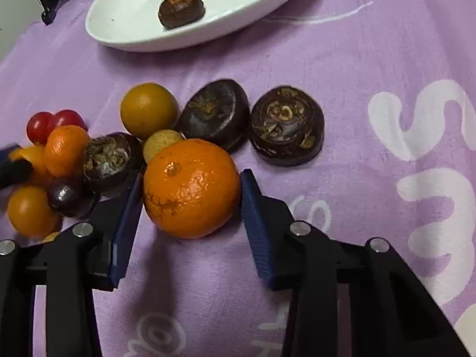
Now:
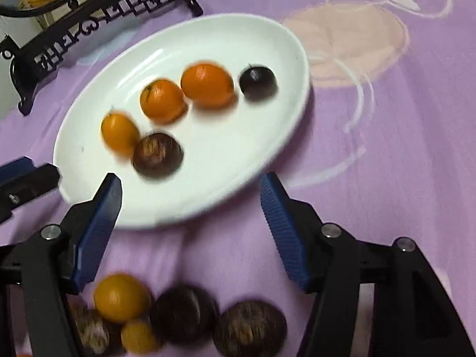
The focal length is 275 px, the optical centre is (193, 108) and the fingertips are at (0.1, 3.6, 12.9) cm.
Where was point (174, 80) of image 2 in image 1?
out of view
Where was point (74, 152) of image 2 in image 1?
[105, 22]
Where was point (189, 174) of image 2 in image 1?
[214, 17]
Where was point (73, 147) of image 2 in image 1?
[103, 19]
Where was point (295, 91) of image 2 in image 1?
out of view
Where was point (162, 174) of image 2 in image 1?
[187, 21]
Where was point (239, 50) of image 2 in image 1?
out of view
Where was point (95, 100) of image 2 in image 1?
out of view
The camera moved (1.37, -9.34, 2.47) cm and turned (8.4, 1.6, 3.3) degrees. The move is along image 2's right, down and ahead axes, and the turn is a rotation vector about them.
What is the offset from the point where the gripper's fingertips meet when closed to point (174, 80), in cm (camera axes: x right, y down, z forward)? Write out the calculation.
Same point in image 1: out of view, so can't triangulate
Depth ~ 30.9 cm
Right of the camera = (x - centre x) * depth / focal length = (174 - 193) * 30.9 / 275 = -2.1 cm
Down from the camera = (y - centre y) * depth / focal length = (80 - 108) * 30.9 / 275 = -3.1 cm
Offset = (right, down, depth) - fingertips = (-2.1, -3.1, 30.9) - (0.1, 3.6, 12.9) = (-2.2, -6.7, 18.0) cm
Is that point where the fingertips would close? no
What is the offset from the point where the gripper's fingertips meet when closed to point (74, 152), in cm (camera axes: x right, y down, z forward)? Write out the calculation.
Same point in image 1: (105, 22)
Lens distortion: too large to triangulate
Depth ~ 26.2 cm
Right of the camera ~ -12.3 cm
Down from the camera ~ 4.6 cm
Offset = (right, down, depth) - fingertips = (-12.3, 4.6, 26.2) - (0.1, 3.6, 12.9) = (-12.4, 1.0, 13.3) cm
Is that point where the fingertips would close? no
